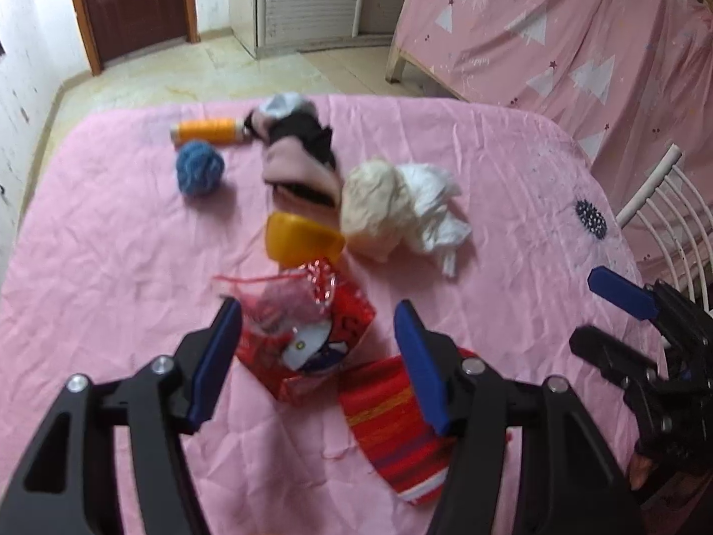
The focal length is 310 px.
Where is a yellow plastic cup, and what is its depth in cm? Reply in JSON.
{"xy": [298, 237], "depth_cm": 14.2}
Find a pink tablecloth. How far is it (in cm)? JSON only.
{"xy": [113, 298], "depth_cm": 14.5}
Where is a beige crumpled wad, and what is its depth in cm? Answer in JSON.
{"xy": [373, 207], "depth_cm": 14.3}
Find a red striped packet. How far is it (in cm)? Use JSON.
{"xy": [393, 428], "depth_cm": 11.1}
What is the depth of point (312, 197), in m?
0.178
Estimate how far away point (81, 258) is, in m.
0.154
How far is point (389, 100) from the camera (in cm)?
26.9
